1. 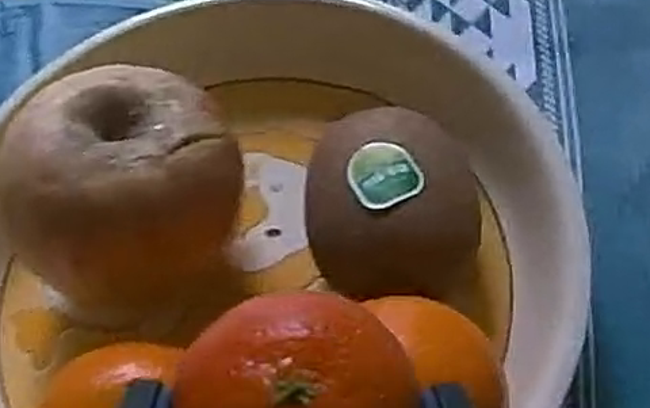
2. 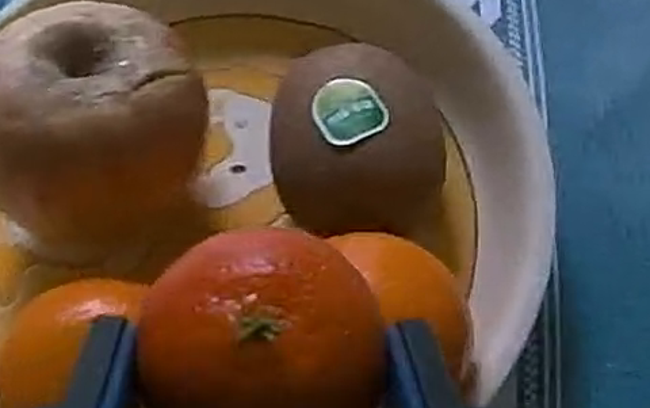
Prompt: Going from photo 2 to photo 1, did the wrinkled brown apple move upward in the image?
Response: no

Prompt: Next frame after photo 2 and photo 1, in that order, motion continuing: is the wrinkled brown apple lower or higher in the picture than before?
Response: lower

